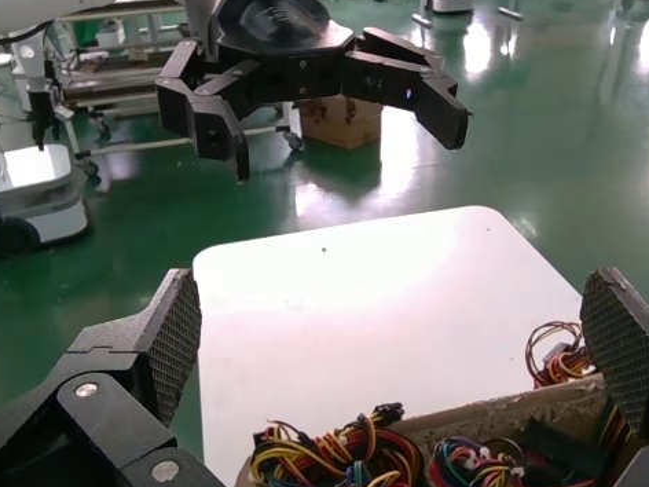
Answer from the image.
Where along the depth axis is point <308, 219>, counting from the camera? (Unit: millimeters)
2486 mm

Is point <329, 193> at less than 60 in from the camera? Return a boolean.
false

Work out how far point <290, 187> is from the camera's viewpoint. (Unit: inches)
107.3 in

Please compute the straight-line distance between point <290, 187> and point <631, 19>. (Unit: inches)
155.9 in

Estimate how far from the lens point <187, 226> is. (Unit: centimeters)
247.8 cm

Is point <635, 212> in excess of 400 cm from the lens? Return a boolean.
false

